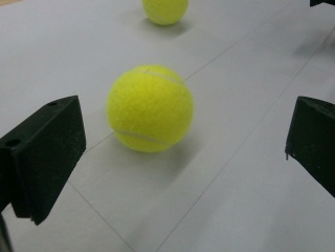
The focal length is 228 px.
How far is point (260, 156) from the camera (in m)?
0.20
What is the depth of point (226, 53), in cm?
30.4
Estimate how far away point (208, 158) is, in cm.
19.0
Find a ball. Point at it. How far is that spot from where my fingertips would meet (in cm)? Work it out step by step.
Where the fingertips would meet: pixel (181, 116), depth ≈ 10.8 cm
Ball: pixel (150, 108), depth ≈ 14.7 cm
Forward = object depth - fingertip depth = 14.7 - 10.8 = 3.9 cm
Right of the fingertips ≈ -1.8 cm
Down from the fingertips ≈ -0.6 cm
Total distance = √(forward² + right² + down²) = √(3.9² + (-1.8)² + (-0.6)²) = 4.3 cm
